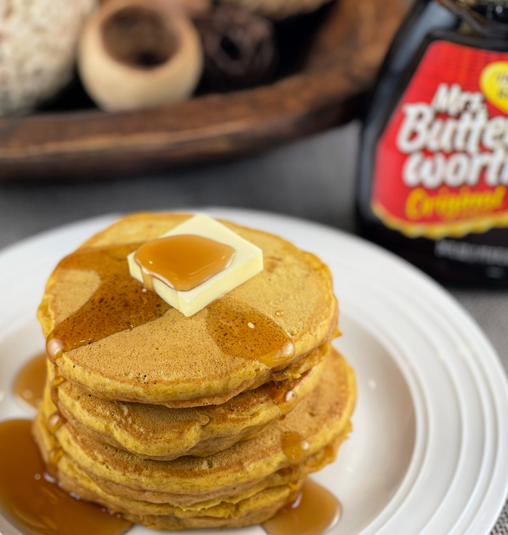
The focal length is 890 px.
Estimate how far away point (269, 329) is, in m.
0.30
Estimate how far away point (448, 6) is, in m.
0.37
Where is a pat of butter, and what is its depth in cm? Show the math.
Location: (219, 280)
Opposite edges: (154, 290), (254, 245)
Apparent size = √((254 - 154)² + (290 - 245)²) = 110 px
Actual size ≈ 3.9 cm
Distance = focal length · actual size / apparent size = 890 · 3.9 / 110 = 31.6 cm
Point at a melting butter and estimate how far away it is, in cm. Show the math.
Location: (195, 264)
Opposite edges: (130, 273), (262, 254)
Apparent size = √((262 - 130)² + (273 - 254)²) = 133 px
Actual size ≈ 4.7 cm
Distance = focal length · actual size / apparent size = 890 · 4.7 / 133 = 31.5 cm
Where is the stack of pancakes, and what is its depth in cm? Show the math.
Location: (197, 393)
Opposite edges: (36, 439), (336, 353)
Apparent size = √((336 - 36)² + (439 - 353)²) = 312 px
Actual size ≈ 10.7 cm
Distance = focal length · actual size / apparent size = 890 · 10.7 / 312 = 30.5 cm
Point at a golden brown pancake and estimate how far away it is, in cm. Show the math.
Location: (226, 463)
Opposite edges: (57, 465), (348, 418)
Apparent size = √((348 - 57)² + (465 - 418)²) = 295 px
Actual size ≈ 10.3 cm
Distance = focal length · actual size / apparent size = 890 · 10.3 / 295 = 31.1 cm
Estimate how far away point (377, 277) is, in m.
0.40
